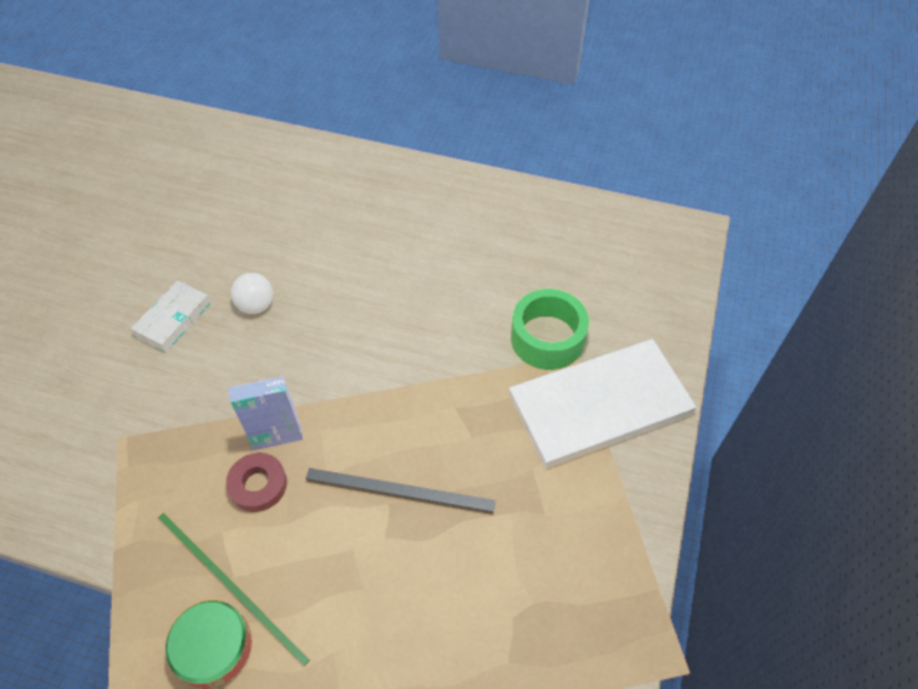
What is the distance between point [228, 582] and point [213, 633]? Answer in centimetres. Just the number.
7.1
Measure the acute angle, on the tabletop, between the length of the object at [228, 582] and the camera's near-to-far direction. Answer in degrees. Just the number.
49
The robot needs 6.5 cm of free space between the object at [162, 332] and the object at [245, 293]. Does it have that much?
No
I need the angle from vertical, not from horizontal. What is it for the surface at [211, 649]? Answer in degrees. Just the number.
90
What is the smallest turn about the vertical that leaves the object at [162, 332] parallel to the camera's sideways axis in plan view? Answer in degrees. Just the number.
61
